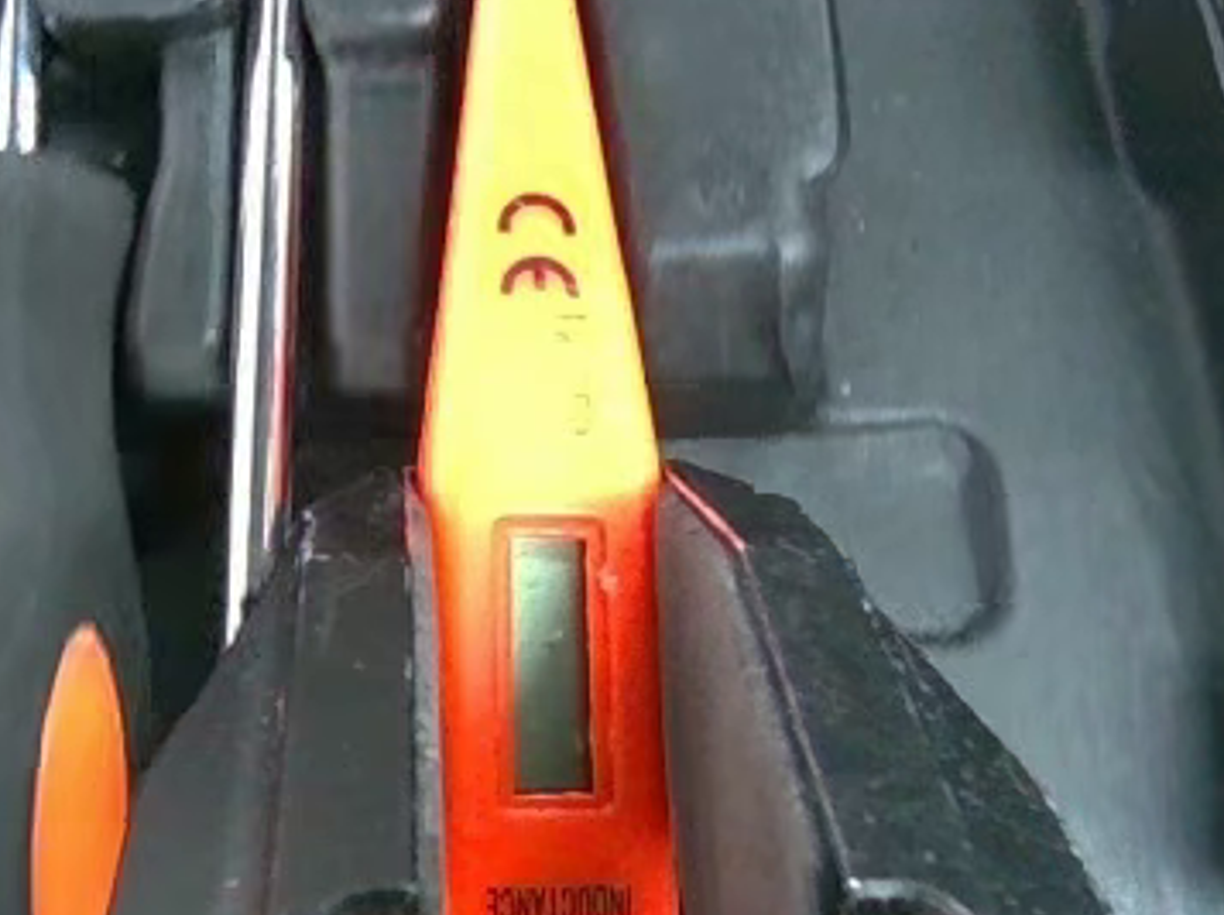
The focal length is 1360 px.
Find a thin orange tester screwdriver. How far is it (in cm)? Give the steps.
Pixel: (543, 608)
Endpoints: (422, 464), (659, 457)
Size in the image = √((659 − 422)² + (464 − 457)²) = 237 px
Real size ≈ 1.6 cm
Depth = focal length × real size ÷ size in the image = 1360 × 1.6 ÷ 237 = 9.2 cm
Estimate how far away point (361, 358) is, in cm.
10.5
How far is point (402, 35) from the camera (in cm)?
10.7
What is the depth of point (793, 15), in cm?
10.5
